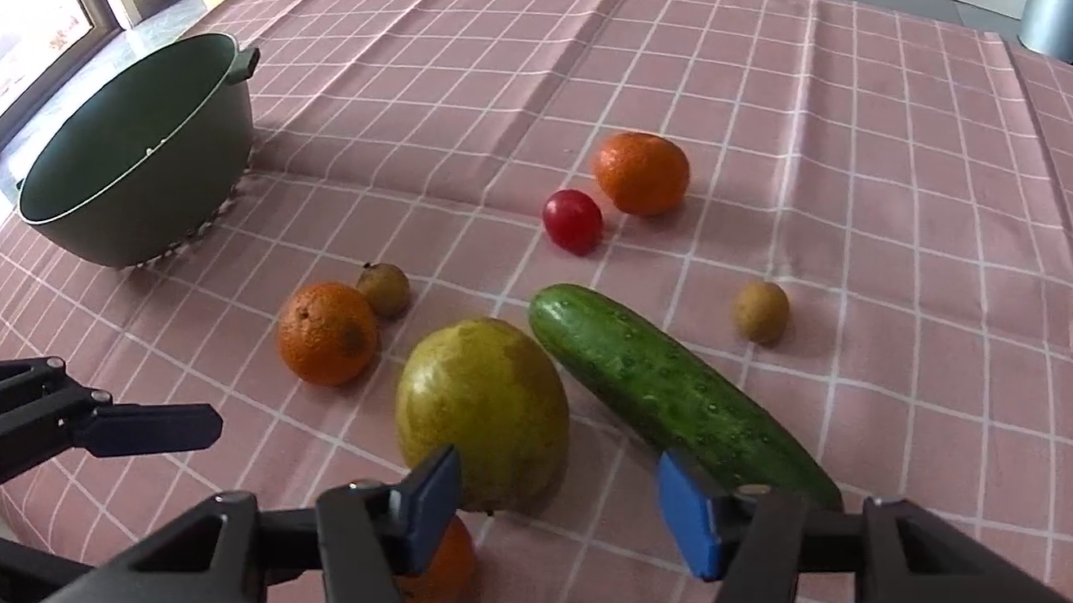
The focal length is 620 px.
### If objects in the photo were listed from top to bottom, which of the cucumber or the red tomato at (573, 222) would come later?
the cucumber

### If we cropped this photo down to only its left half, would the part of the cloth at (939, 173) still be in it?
no

